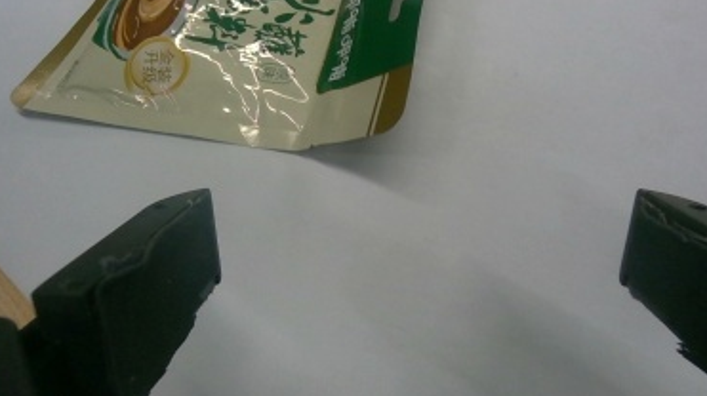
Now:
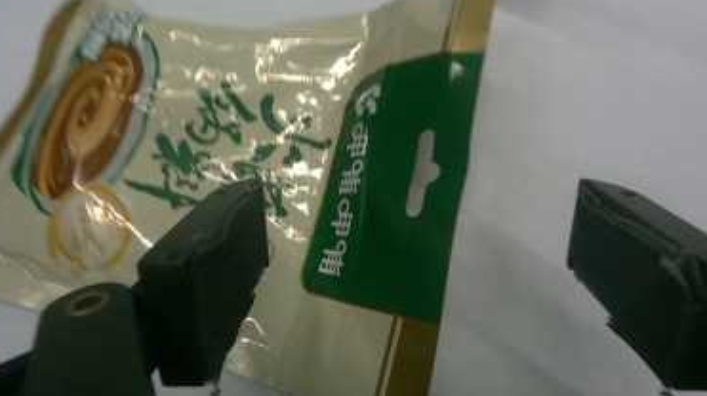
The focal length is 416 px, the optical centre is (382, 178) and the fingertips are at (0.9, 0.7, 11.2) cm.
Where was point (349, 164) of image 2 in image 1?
[348, 14]
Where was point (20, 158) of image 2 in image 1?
[100, 30]
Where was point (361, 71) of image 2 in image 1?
out of view
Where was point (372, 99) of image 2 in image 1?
out of view
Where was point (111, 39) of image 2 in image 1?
out of view
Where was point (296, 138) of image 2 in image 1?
[309, 9]
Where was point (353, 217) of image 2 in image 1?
[352, 41]
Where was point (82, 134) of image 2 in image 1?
[151, 5]
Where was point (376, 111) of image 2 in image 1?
out of view
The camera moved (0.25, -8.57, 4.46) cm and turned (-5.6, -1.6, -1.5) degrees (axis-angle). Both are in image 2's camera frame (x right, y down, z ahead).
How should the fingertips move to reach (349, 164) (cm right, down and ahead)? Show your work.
In image 1: (348, 14)
Lens distortion: small
Corrected for the turn = (348, 14) rotated by (5.6, 1.6, 1.5) degrees = (363, -35)
Shift in y = -35 - 164 = -199 px
Pixels from centre = -35 - 178 = -213 px
Depth = (focal length × move down - pixels from centre × move ahead) / shift = (416 × (-8.57) - (-213) × 4.46) / (-199) = (-3565.12 - (-949.98)) / (-199) = -2615.14 / (-199) = 13.1 cm
Right of the camera = (x - centre x) × depth / focal length = (349 - 382) × 13.1 / 416 = -1.0 cm
Down from the camera = (y - centre y) × depth / focal length = (164 - 178) × 13.1 / 416 = -0.4 cm
Offset = (right, down, depth) - fingertips = (-1.0, -0.4, 13.1) - (0.9, 0.7, 11.2) = (-1.9, -1.1, 1.9) cm
Between the fingers? no
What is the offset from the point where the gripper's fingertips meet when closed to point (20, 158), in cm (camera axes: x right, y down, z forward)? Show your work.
In image 1: (100, 30)
Lens distortion: small
Corrected for the turn = (100, 30) rotated by (5.6, 1.6, 1.5) degrees = (110, -22)
Shift in y = -22 - 158 = -180 px
Pixels from centre = -22 - 178 = -200 px
Depth = (focal length × move down - pixels from centre × move ahead) / shift = (416 × (-8.57) - (-200) × 4.46) / (-180) = (-3565.12 - (-892)) / (-180) = -2673.12 / (-180) = 14.9 cm
Right of the camera = (x - centre x) × depth / focal length = (20 - 382) × 14.9 / 416 = -13.0 cm
Down from the camera = (y - centre y) × depth / focal length = (158 - 178) × 14.9 / 416 = -0.7 cm
Offset = (right, down, depth) - fingertips = (-13.0, -0.7, 14.9) - (0.9, 0.7, 11.2) = (-13.9, -1.4, 3.7) cm
Between the fingers? no
